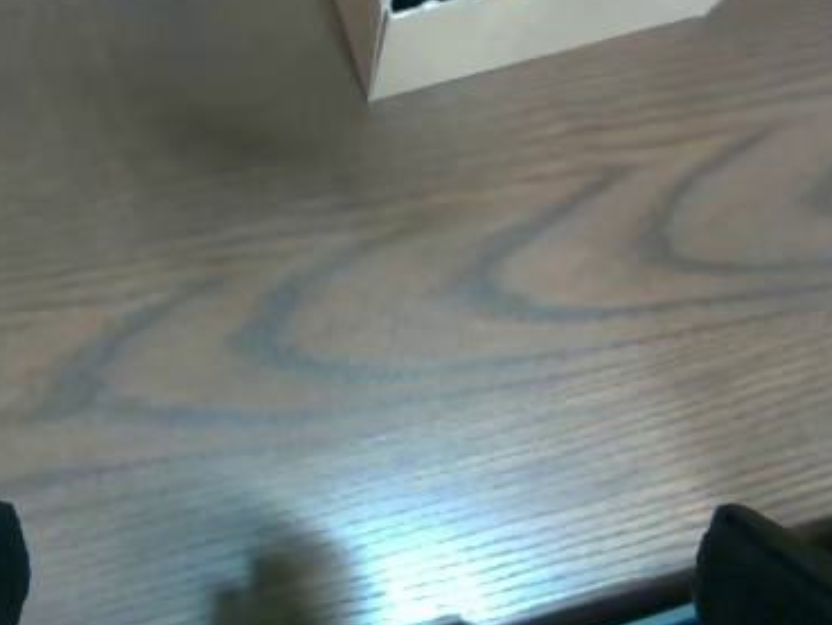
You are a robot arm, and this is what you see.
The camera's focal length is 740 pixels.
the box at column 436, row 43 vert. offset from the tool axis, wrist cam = 2.7 cm up
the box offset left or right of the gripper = 3.5 cm to the right
